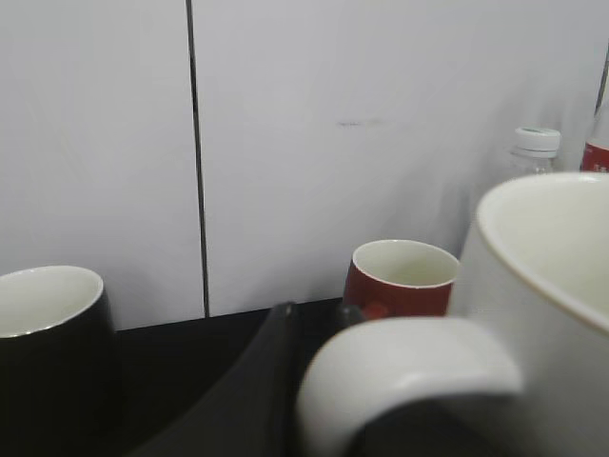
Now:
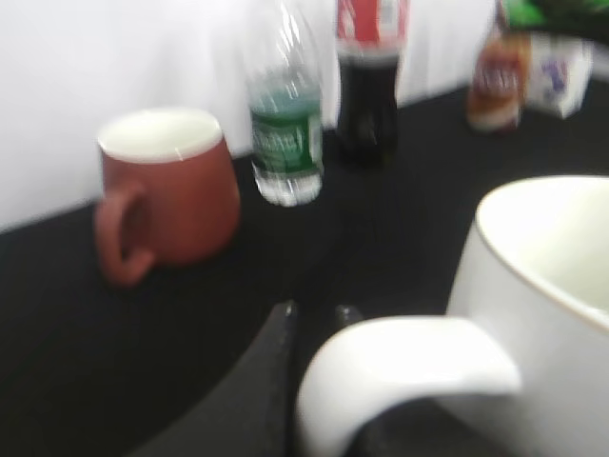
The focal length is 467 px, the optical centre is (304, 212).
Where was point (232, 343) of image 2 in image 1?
out of view
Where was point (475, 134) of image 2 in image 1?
out of view
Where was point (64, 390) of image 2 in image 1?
out of view
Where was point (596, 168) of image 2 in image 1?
out of view
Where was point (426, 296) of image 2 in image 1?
out of view
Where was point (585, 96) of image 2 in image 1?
out of view
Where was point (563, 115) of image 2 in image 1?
out of view
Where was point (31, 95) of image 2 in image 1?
[295, 206]
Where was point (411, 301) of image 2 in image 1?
out of view
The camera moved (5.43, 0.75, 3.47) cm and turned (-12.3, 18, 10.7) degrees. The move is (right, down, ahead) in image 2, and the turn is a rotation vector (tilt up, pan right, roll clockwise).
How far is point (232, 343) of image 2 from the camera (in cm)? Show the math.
Same point in image 1: out of view, so can't triangulate
Estimated depth ≈ 24.6 cm
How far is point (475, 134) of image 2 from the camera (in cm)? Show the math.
Same point in image 1: out of view, so can't triangulate
Estimated depth ≈ 47.2 cm
